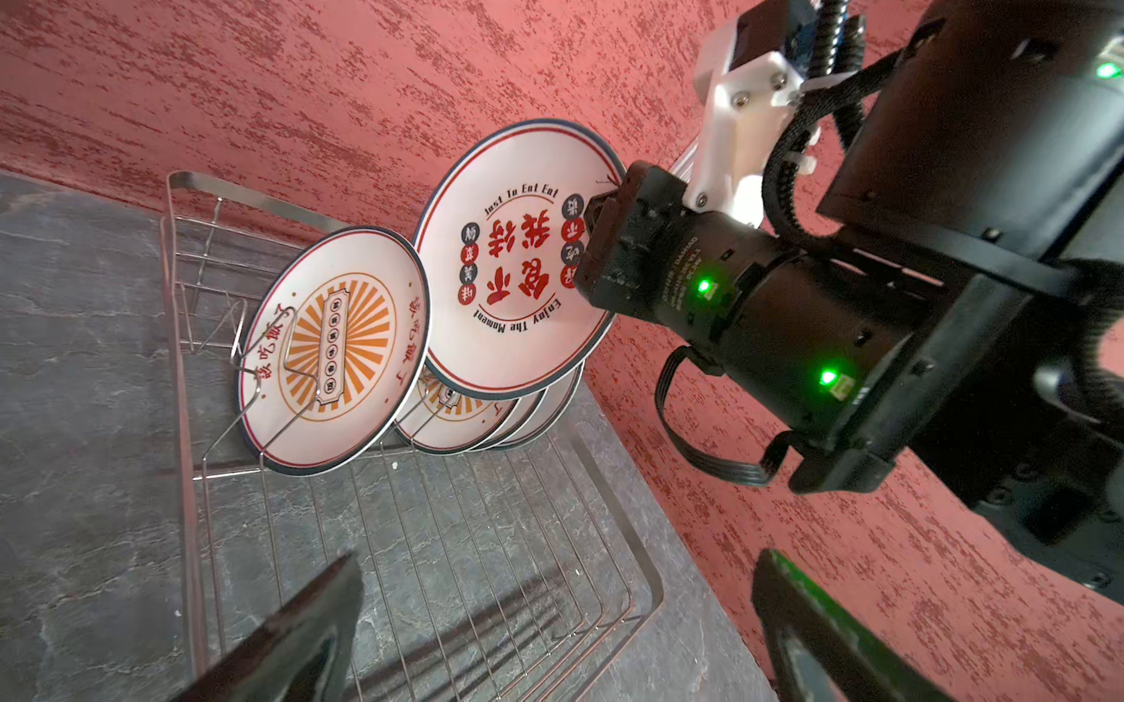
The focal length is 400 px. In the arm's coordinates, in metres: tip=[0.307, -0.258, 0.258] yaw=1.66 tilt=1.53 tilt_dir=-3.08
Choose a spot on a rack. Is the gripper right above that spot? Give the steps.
Rack: pixel (463, 578)
Where the gripper would land: below the picture
Offset right in the picture ~ 0.096 m
Offset up in the picture ~ 0.157 m
Picture right, in the arm's axes = (cos(yaw), sin(yaw)) = (cos(1.66), sin(1.66)) = (-0.089, 0.996)
Picture up, in the arm's axes = (-sin(yaw), cos(yaw)) = (-0.996, -0.089)
Move = offset right * picture right + offset up * picture up = 0.096 * (-0.089, 0.996) + 0.157 * (-0.996, -0.089) = (-0.165, 0.082) m
New position = tip + move = (0.307, -0.258) + (-0.165, 0.082) = (0.142, -0.176) m
Length of the move = sqrt((-0.165)**2 + 0.082**2) = 0.184 m
Lined up (within 0.02 m)? 0.184 >= 0.02, so no
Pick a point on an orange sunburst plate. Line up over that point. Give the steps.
Orange sunburst plate: pixel (340, 358)
Where the gripper would land: below the picture
Offset right in the picture ~ -0.083 m
Offset up in the picture ~ 0.200 m
Picture right, in the arm's axes = (cos(yaw), sin(yaw)) = (cos(1.66), sin(1.66)) = (-0.089, 0.996)
Picture up, in the arm's axes = (-sin(yaw), cos(yaw)) = (-0.996, -0.089)
Move = offset right * picture right + offset up * picture up = -0.083 * (-0.089, 0.996) + 0.200 * (-0.996, -0.089) = (-0.192, -0.100) m
New position = tip + move = (0.307, -0.258) + (-0.192, -0.100) = (0.115, -0.358) m
Length of the move = sqrt((-0.192)**2 + (-0.100)**2) = 0.216 m
Lined up before moving (within 0.02 m)? 0.216 >= 0.02, so no
